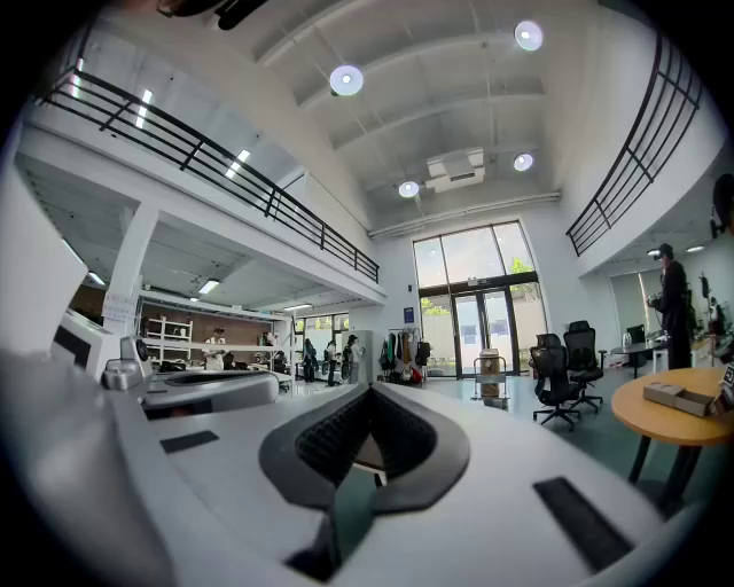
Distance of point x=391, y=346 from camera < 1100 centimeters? Yes
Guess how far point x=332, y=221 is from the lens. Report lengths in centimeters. About 392.6 centimeters.
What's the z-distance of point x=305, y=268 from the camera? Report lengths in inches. Point x=305, y=268 sits about 102.7 inches away.
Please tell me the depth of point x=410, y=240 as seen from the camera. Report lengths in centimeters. Roughly 531.3 centimeters from the viewpoint.
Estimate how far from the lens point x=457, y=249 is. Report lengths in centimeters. Point x=457, y=249 sits about 480.8 centimeters away.
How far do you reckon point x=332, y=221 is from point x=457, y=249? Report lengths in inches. Best guess: 144.8 inches.
